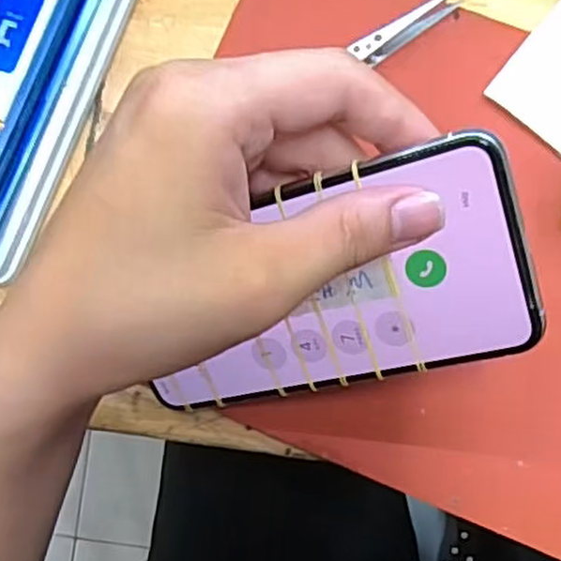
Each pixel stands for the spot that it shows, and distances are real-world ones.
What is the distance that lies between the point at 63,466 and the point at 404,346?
12.8 cm

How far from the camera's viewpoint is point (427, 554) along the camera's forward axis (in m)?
0.555

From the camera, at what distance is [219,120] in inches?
7.39

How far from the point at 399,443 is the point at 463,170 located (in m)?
0.118

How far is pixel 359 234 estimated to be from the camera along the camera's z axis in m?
0.211

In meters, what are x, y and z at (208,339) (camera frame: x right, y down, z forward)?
(-0.020, 0.017, 0.197)

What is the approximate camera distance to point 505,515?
0.273 meters

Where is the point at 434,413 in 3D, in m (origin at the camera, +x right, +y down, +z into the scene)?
(0.063, 0.055, 0.284)

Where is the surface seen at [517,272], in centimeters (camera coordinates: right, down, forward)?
(7.5, -0.2, 22.4)

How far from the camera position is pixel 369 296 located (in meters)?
0.243

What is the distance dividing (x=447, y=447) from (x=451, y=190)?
0.374ft

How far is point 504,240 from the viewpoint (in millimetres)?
221

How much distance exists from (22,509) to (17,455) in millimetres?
36

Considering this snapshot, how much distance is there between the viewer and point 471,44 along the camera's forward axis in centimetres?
31.9

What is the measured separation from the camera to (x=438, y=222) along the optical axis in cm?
21.7

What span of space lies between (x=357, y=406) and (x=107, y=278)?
0.439ft

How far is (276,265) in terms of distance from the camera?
195 mm
